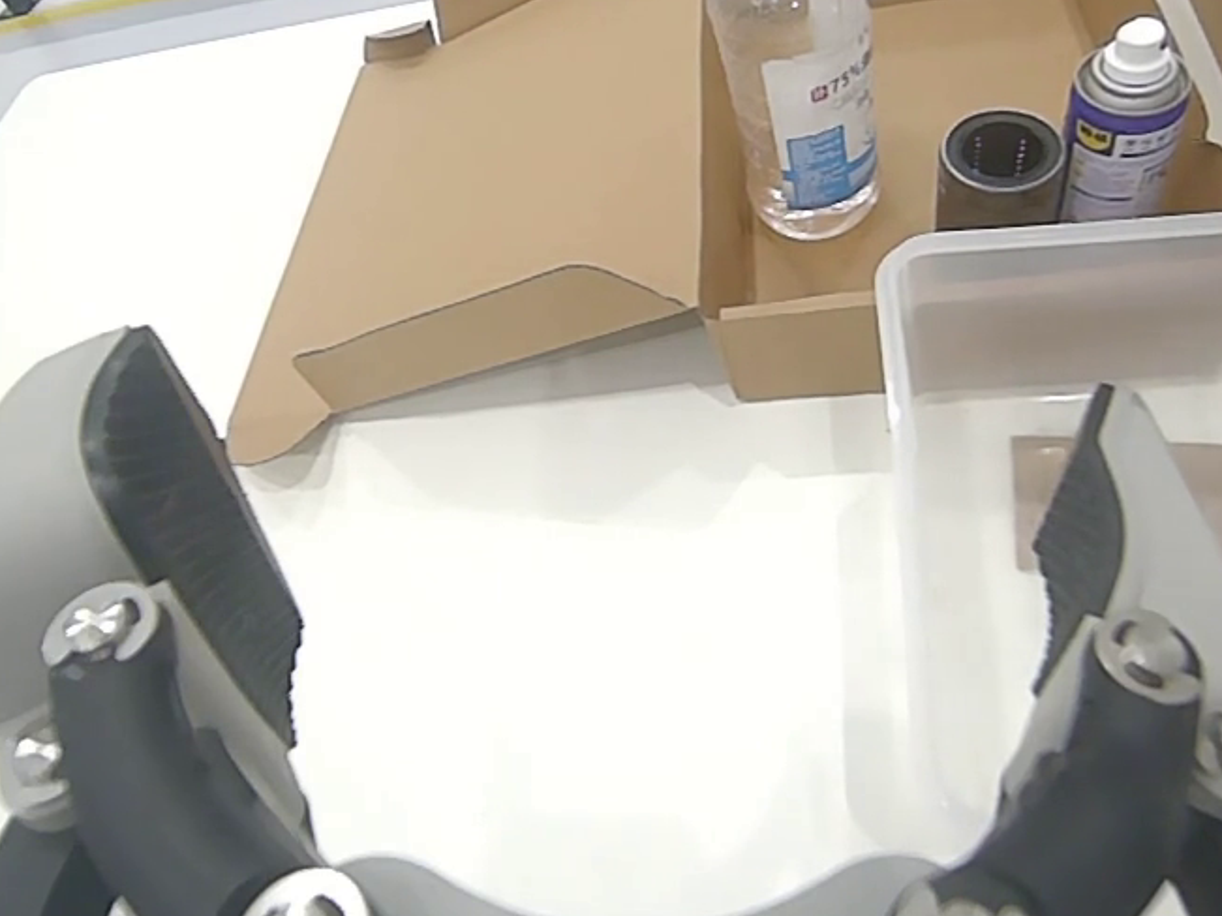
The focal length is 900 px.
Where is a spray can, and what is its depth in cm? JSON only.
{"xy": [1130, 92], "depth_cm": 34.2}
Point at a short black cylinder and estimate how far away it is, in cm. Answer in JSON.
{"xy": [1005, 160], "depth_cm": 39.0}
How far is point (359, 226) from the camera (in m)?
0.53
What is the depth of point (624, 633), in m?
0.37
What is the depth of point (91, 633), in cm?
8.3
